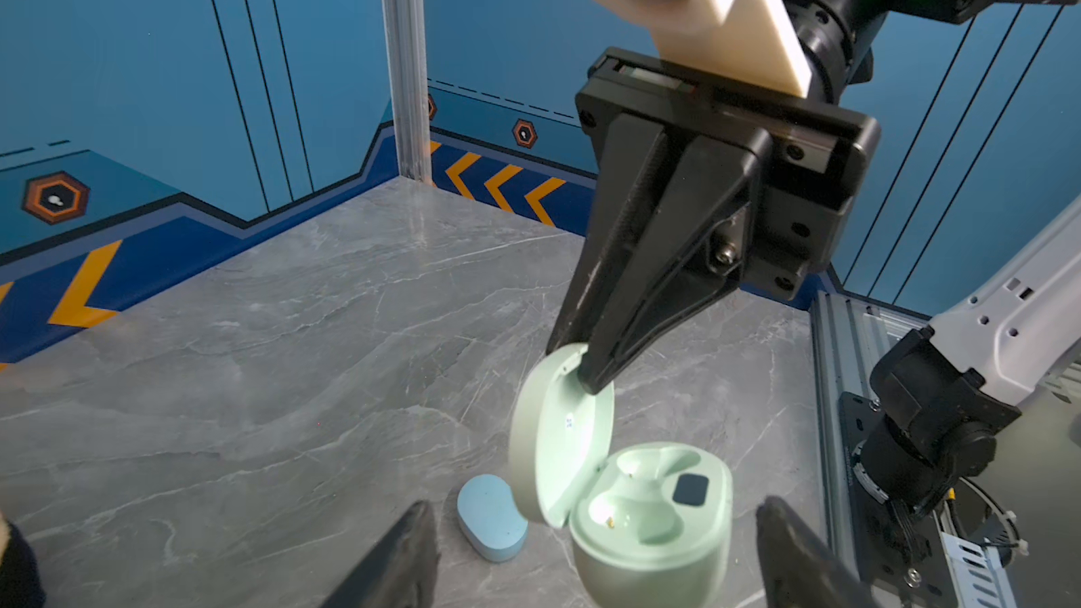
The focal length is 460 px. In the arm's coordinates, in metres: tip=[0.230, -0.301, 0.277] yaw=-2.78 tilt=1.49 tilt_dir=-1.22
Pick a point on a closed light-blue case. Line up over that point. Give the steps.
Closed light-blue case: pixel (490, 524)
Spot straight below the gripper: (586, 562)
Offset right in the image ~ -0.040 m
Offset up in the image ~ 0.137 m
Image right, in the arm's axes = (cos(yaw), sin(yaw)) = (cos(-2.78), sin(-2.78)) = (-0.935, -0.354)
Image up, in the arm's axes = (-sin(yaw), cos(yaw)) = (0.354, -0.935)
Move = offset right * image right + offset up * image up = -0.040 * (-0.935, -0.354) + 0.137 * (0.354, -0.935) = (0.086, -0.114) m
Target = tip + move = (0.230, -0.301) + (0.086, -0.114) = (0.316, -0.415) m
Length of the move = sqrt(0.086**2 + (-0.114)**2) = 0.143 m
Already lined up (within 0.02 m)? 0.143 >= 0.02, so no
